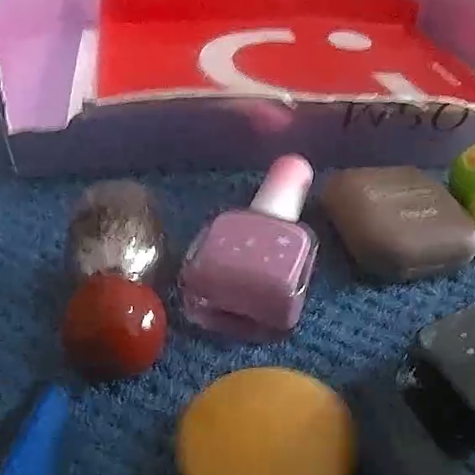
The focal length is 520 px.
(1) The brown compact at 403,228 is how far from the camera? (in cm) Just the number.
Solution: 16.8
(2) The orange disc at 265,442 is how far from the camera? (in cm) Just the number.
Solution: 10.6
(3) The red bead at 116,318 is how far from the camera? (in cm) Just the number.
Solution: 12.8
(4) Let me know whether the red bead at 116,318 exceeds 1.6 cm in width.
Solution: yes
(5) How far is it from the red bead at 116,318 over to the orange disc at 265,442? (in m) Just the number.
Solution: 0.048
